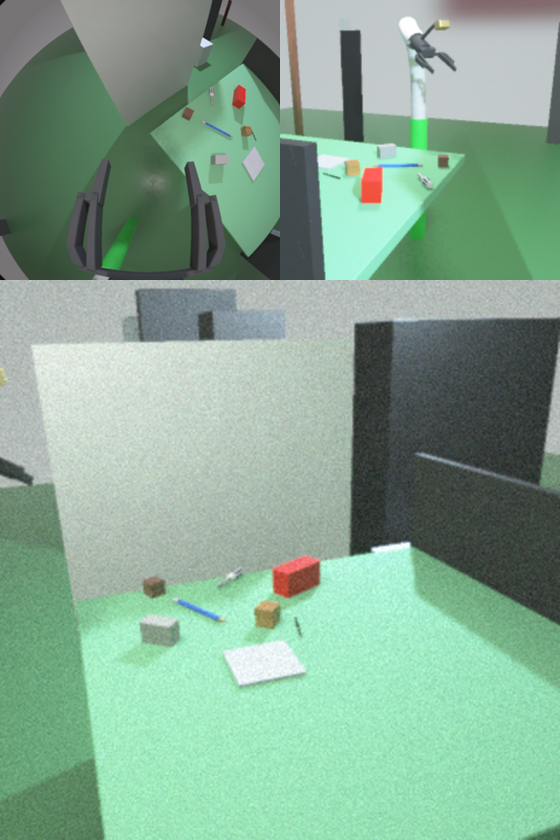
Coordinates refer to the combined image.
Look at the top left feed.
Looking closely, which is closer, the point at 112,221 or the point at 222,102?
the point at 222,102

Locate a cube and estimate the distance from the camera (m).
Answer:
[188, 113], 0.398 m

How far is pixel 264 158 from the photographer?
34.1cm

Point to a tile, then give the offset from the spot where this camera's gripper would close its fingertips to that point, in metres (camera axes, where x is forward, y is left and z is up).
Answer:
(253, 163), offset (0.207, -0.446, -0.069)

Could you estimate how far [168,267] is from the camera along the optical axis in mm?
742

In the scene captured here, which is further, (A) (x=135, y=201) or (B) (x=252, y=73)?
(A) (x=135, y=201)

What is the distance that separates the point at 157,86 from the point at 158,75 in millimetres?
119

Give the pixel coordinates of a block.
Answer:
(220, 159)

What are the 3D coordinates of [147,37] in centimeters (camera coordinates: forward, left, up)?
(44.3, -2.6, 48.7)

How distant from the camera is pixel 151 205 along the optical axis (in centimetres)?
95.0

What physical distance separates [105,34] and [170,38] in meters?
0.39

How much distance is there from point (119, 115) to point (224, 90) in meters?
0.95

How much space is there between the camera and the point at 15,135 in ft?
4.55

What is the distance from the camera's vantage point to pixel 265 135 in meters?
0.36

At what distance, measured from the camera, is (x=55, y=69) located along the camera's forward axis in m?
1.62

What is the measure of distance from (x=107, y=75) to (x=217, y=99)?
51.3cm

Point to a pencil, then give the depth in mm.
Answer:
(216, 128), 395 mm

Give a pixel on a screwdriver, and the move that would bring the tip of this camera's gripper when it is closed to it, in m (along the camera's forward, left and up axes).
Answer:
(212, 95), offset (0.292, -0.286, 0.213)

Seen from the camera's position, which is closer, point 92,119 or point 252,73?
point 252,73

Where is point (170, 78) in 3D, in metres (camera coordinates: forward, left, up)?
(0.881, -0.235, 0.497)

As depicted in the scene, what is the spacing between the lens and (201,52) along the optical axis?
3.394 feet

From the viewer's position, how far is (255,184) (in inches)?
12.72
